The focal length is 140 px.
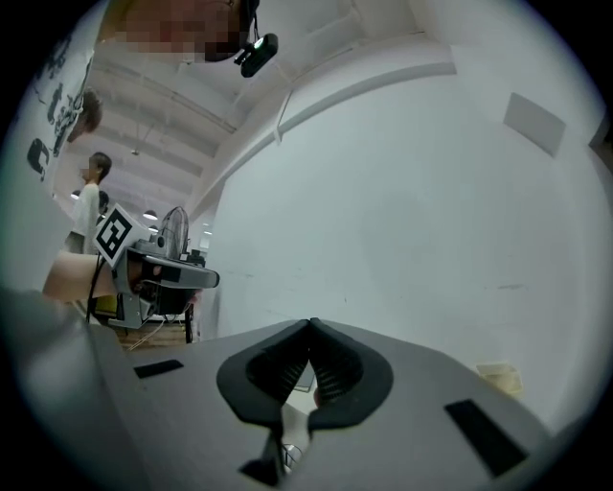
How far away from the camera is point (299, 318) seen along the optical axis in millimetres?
532

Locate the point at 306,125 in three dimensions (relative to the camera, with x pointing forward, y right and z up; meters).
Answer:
(0.849, -0.017, 0.852)

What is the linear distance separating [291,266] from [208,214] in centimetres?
306.2

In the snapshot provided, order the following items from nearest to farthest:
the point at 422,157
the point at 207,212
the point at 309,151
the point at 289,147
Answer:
the point at 422,157 < the point at 309,151 < the point at 289,147 < the point at 207,212

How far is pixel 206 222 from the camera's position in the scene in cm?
296.0

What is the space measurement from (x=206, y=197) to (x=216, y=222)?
3.933 feet

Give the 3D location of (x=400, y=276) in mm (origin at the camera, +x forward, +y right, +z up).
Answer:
(364, 260, -86)

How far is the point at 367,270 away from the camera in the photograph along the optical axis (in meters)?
0.43

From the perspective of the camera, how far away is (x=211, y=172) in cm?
243.8

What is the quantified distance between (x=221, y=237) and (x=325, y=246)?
1.14 metres

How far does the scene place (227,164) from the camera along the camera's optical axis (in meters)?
1.67

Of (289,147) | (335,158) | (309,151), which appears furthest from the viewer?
(289,147)

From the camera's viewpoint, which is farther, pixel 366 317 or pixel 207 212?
pixel 207 212

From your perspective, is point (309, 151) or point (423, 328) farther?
point (309, 151)

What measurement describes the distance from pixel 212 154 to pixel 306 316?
4.18 meters

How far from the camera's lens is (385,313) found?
0.36m

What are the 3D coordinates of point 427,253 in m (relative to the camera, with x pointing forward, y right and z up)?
(0.332, 0.327, -0.021)

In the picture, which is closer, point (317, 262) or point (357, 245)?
point (357, 245)

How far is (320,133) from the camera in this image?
73.0 cm

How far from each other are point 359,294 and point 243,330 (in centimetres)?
71.0

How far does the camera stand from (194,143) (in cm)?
250.6

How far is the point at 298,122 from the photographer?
908 millimetres

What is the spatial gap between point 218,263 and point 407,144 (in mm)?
1486
